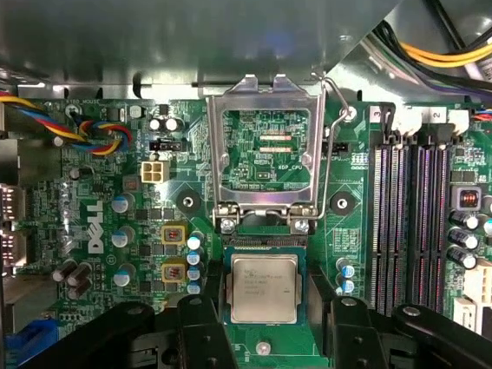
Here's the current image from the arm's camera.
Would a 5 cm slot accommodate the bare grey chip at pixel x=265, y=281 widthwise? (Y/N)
Y
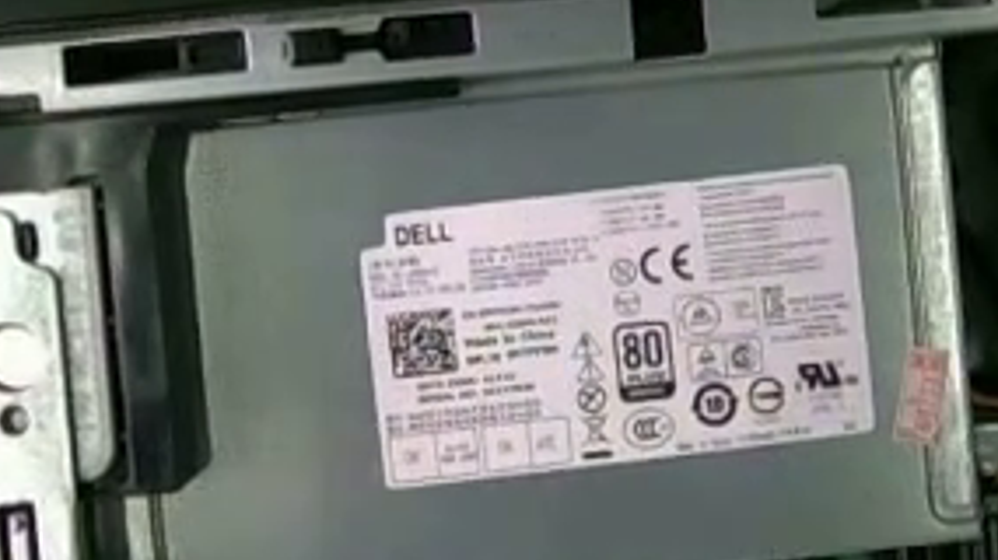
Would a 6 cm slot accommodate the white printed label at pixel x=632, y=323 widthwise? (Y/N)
Y
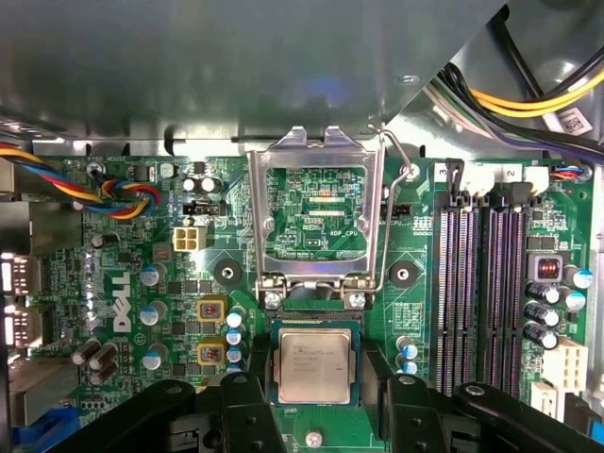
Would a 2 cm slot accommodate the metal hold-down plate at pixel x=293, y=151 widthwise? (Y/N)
N
